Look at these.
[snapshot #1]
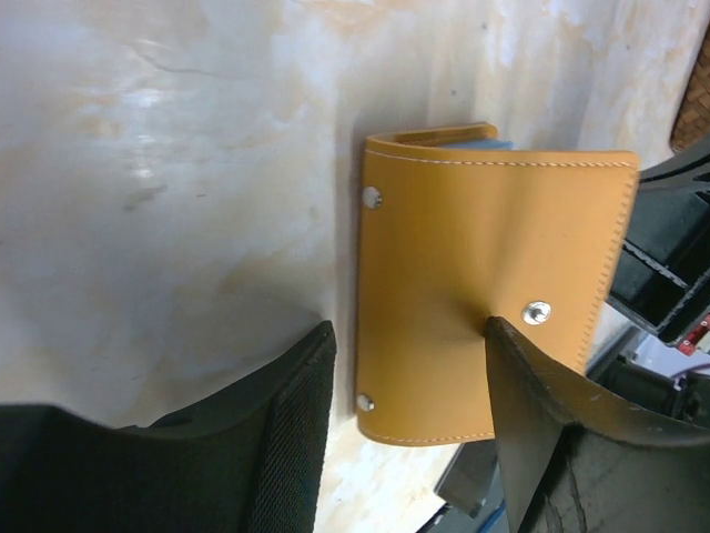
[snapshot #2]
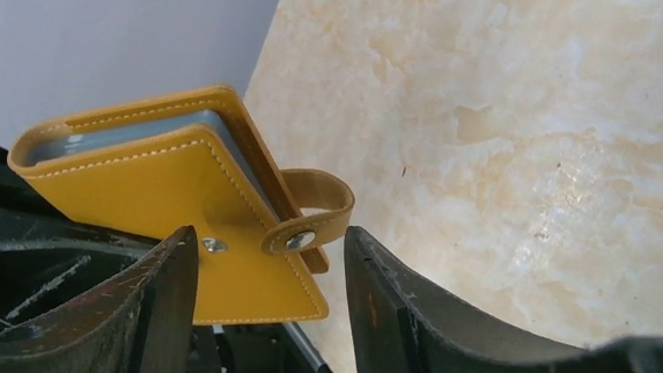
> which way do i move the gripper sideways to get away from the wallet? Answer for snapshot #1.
left
